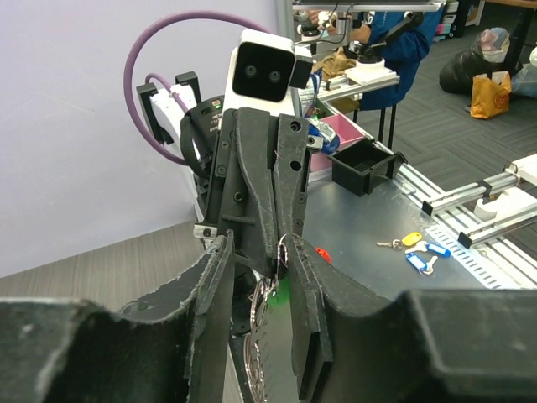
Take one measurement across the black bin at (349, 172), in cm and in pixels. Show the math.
Real span ≈ 12.7 cm
Edge pixels: (352, 144), (379, 183)
Apparent span = √((379 - 352)² + (183 - 144)²) = 47 px
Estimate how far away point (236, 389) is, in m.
0.517
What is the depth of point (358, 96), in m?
1.306
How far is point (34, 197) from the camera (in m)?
0.716
